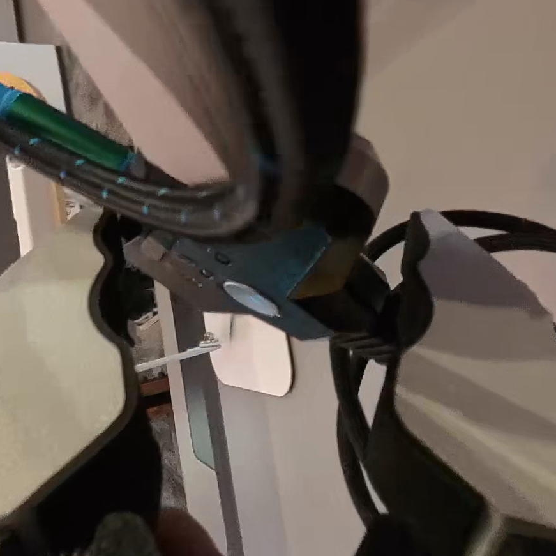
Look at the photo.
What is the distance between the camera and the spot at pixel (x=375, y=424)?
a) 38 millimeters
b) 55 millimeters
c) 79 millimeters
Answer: c)
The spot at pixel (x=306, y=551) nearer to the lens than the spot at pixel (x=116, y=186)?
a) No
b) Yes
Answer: a)
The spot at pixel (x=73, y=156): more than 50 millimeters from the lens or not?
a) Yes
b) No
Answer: a)
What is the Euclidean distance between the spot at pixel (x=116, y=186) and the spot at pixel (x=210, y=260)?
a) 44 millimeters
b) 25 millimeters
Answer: b)
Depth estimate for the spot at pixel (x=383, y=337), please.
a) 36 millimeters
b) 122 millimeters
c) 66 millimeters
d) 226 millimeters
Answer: b)
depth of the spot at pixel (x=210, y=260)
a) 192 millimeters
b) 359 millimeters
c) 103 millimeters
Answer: c)
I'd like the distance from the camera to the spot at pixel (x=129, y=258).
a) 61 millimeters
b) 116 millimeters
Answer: b)
